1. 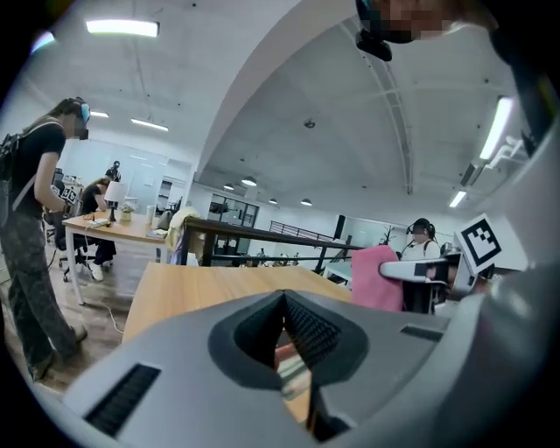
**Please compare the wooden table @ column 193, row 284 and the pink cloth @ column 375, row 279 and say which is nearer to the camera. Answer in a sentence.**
That would be the pink cloth.

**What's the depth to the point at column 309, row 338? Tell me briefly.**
0.07 meters from the camera.

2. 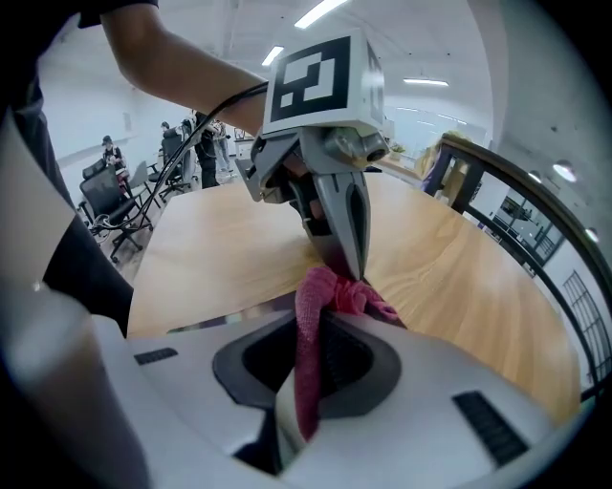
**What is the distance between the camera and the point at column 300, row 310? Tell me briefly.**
0.10 meters.

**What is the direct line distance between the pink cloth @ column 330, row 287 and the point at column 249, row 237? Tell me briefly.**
Around 0.13 meters.

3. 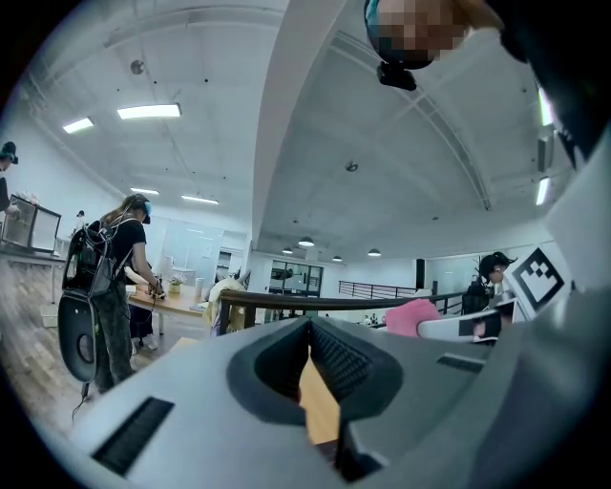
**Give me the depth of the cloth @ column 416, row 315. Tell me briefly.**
Around 0.16 meters.

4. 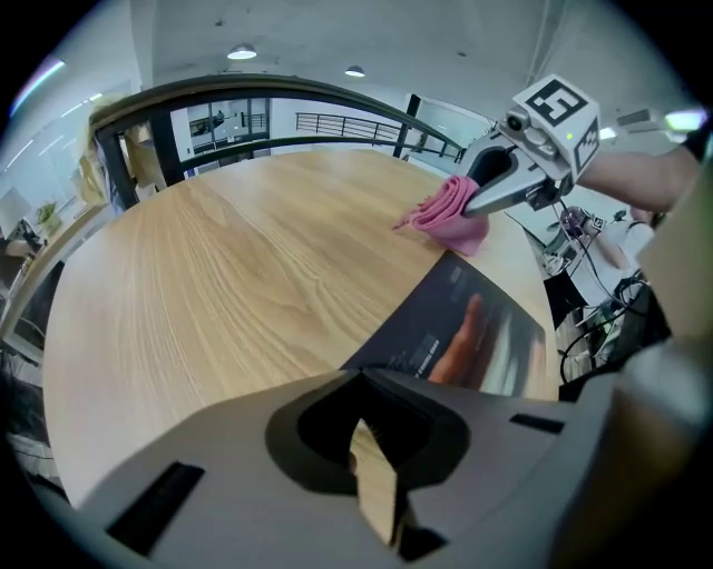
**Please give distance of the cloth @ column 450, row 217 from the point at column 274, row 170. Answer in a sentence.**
It comes to 0.38 meters.

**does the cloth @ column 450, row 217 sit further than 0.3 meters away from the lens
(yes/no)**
no

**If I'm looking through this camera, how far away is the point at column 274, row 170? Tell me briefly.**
0.32 meters.

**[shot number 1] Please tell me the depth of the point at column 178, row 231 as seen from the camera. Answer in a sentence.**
It's about 0.70 meters away.

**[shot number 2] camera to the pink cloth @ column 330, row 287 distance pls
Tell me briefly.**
0.11 meters or so.

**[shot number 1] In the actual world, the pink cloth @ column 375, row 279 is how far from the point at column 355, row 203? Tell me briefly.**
Roughly 5.23 meters.

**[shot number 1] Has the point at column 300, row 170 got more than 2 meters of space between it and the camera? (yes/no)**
yes

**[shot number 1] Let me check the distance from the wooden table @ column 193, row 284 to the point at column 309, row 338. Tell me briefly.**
approx 0.62 meters

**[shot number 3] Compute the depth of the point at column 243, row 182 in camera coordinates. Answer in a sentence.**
The point at column 243, row 182 sits about 3.87 meters away.

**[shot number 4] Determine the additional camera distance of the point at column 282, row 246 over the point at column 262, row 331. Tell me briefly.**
Looks like 0.06 meters.

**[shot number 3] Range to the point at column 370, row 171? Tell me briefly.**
Close to 2.69 meters.

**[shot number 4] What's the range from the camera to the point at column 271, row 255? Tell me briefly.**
Roughly 0.16 meters from the viewpoint.

